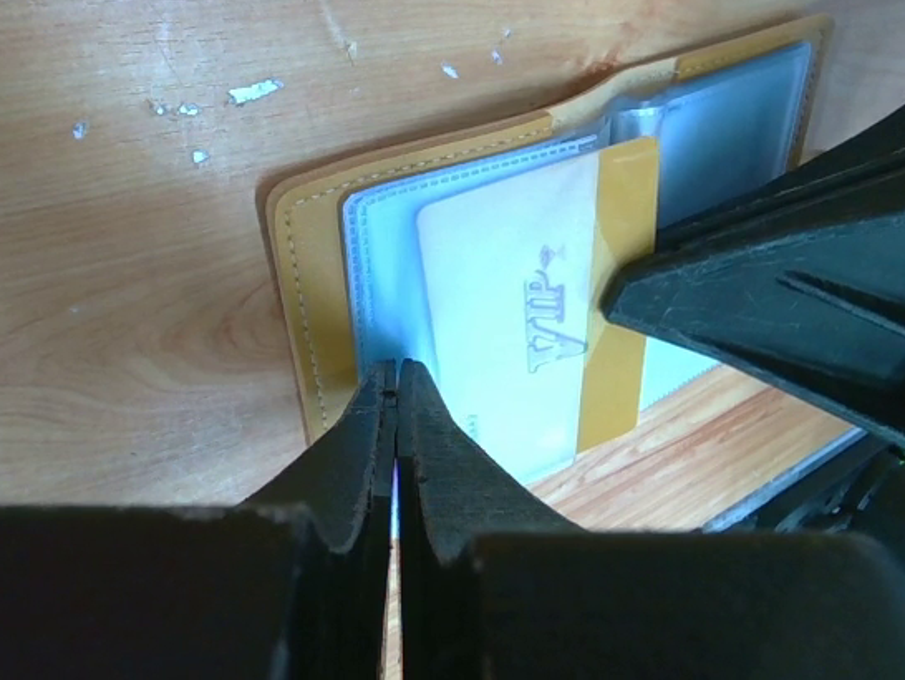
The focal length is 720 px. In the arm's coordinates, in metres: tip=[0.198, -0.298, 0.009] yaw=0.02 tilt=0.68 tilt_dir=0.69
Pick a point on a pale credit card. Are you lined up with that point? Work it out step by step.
Pale credit card: pixel (508, 233)
Spot straight below the gripper: (377, 357)
Error right in the picture ~ 0.025 m
Error up in the picture ~ 0.028 m
Picture right, in the arm's axes = (cos(yaw), sin(yaw)) = (cos(0.02), sin(0.02)) = (1.000, 0.020)
Picture up, in the arm's axes = (-sin(yaw), cos(yaw)) = (-0.020, 1.000)
Move = error right * picture right + error up * picture up = 0.025 * (1.000, 0.020) + 0.028 * (-0.020, 1.000) = (0.024, 0.029) m
New position = tip + move = (0.198, -0.298) + (0.024, 0.029) = (0.222, -0.269) m
Distance to move = sqrt(0.024**2 + 0.029**2) = 0.038 m
Lined up (within 0.02 m)? 0.038 >= 0.02, so no
